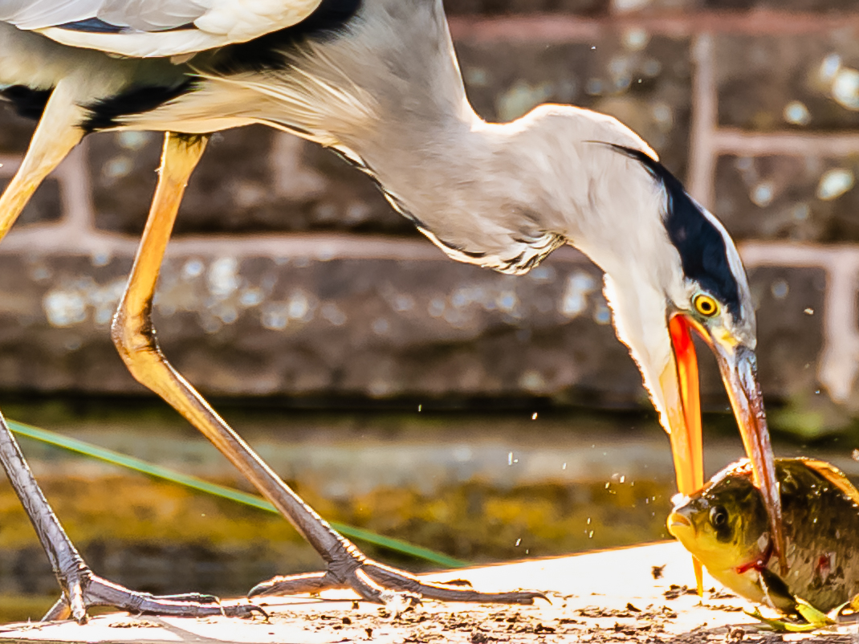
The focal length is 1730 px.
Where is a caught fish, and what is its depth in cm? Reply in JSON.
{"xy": [809, 529], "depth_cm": 83.0}
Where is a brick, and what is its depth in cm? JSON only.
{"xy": [343, 192], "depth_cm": 114.7}
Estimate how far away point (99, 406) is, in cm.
118.7
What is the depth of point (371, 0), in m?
0.87
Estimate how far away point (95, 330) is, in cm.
115.8
